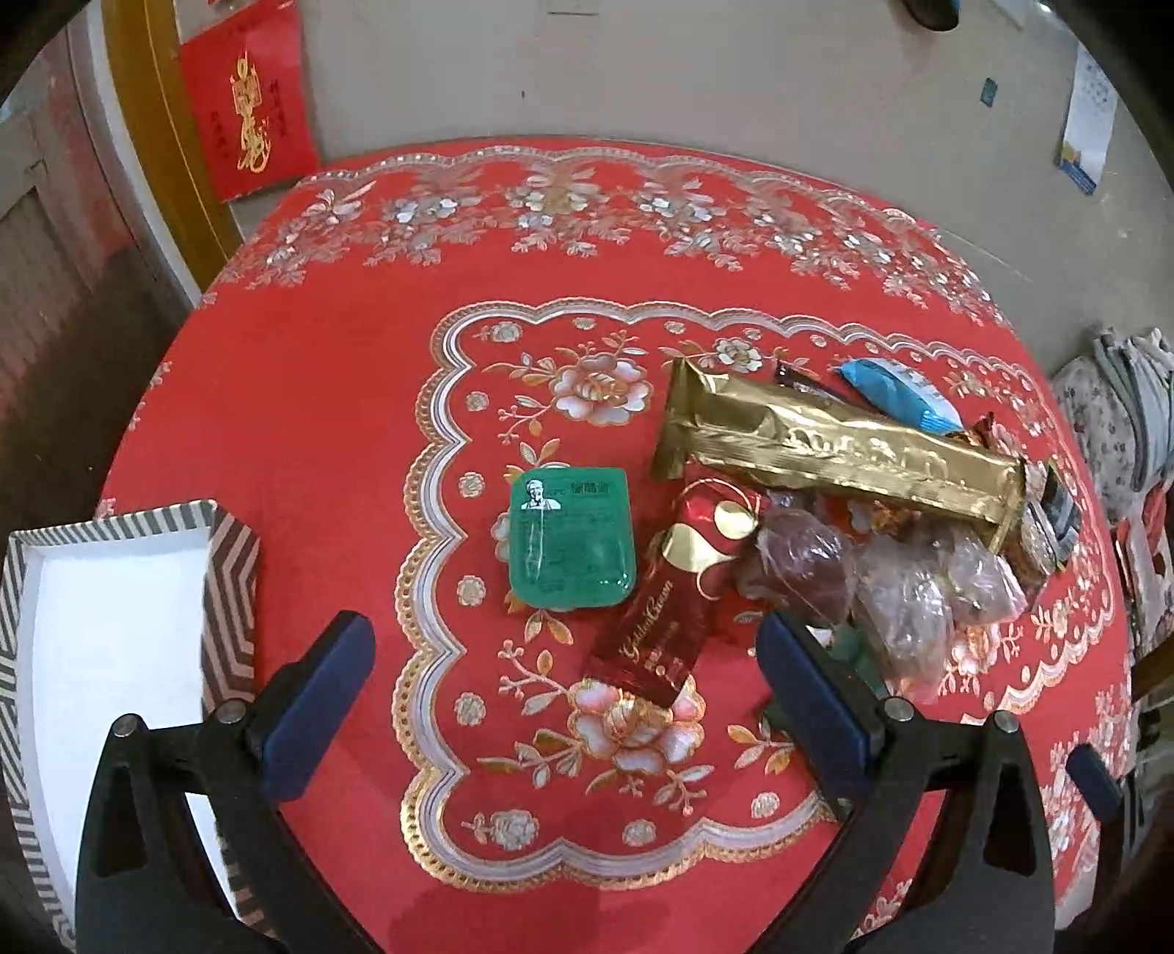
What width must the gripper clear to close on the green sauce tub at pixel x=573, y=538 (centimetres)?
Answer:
Best guess: 4.5 cm.
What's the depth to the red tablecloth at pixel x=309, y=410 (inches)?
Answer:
Estimated at 8.0 in.
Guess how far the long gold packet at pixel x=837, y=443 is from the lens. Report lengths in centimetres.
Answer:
Estimated at 14.1 cm.
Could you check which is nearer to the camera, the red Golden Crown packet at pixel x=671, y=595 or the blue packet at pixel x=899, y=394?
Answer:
The red Golden Crown packet is nearer the lens.
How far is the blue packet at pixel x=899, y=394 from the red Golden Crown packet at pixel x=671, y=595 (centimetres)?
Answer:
It's about 17.7 cm.
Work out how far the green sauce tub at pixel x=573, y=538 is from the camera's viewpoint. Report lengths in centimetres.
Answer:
That's 15.7 cm.
